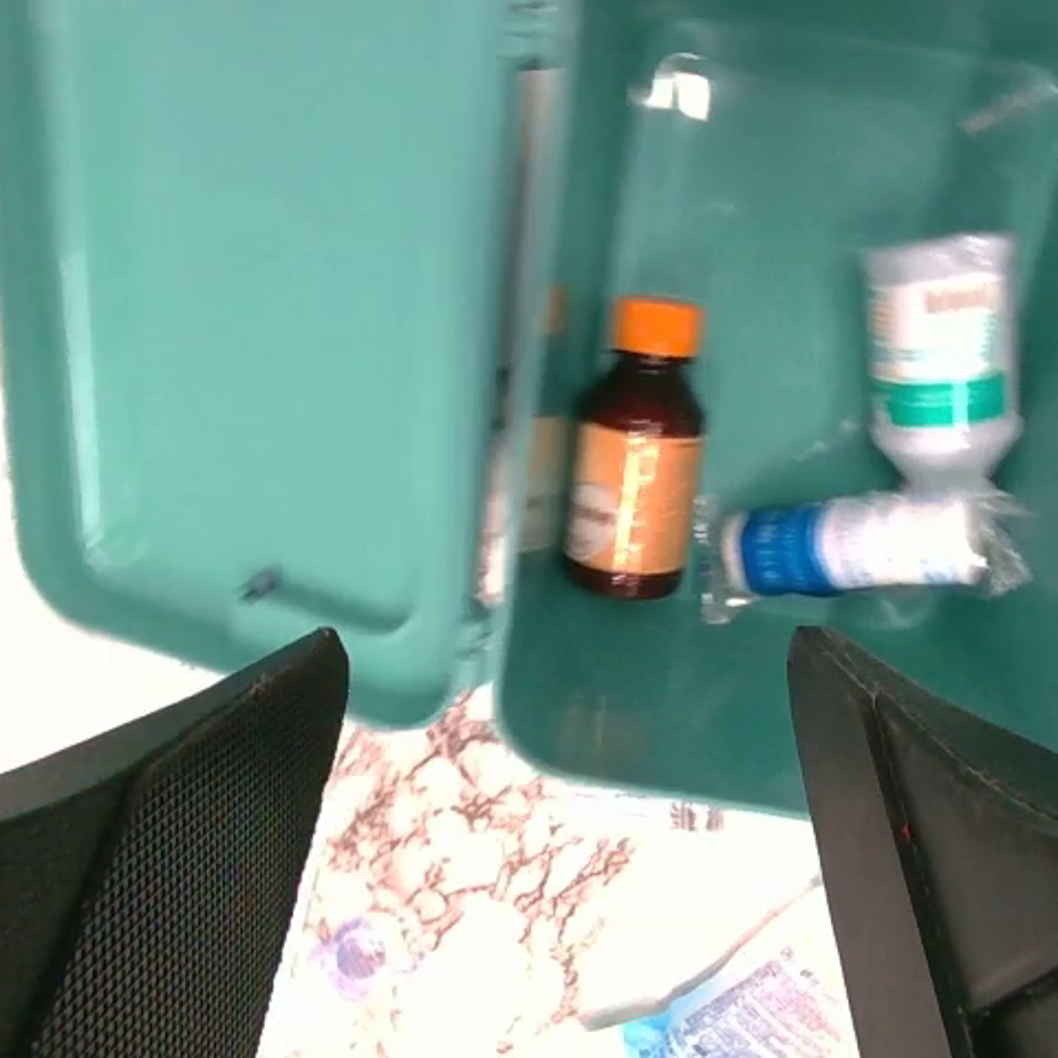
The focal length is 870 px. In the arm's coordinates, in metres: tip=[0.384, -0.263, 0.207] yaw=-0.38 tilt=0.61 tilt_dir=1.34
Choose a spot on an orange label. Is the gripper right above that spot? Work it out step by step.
Orange label: pixel (633, 486)
Where the gripper would land: (628, 479)
Offset right in the picture ≈ 0.002 m
Offset up in the picture ≈ -0.002 m
Picture right, in the arm's axes = (cos(yaw), sin(yaw)) = (cos(-0.38), sin(-0.38)) = (0.929, -0.371)
Picture up, in the arm's axes = (-sin(yaw), cos(yaw)) = (0.371, 0.929)
Move = offset right × picture right + offset up × picture up = 0.002 × (0.929, -0.371) + (-0.002) × (0.371, 0.929) = (0.001, -0.003) m
Goal = tip + move = (0.384, -0.263) + (0.001, -0.003) = (0.385, -0.266) m
Length of the move = √(0.001² + (-0.003)²) = 0.003 m
Lined up (within 0.02 m)? 0.003 < 0.02, so yes
